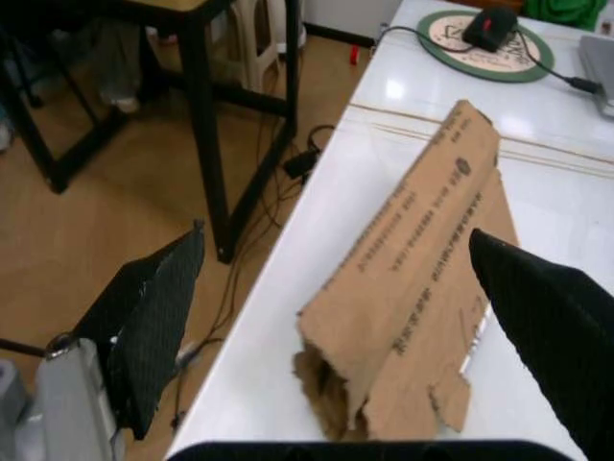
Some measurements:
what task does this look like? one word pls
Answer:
Grasping
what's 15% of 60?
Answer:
It's 9
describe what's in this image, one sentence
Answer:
A robot gripper's dark jaws are over a white table with a torn, folded piece of printed brown cardboard on it, with a black mouse on a round mat behind and a black-framed table to the left.
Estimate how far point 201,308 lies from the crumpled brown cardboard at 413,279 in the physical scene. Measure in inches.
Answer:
42.2
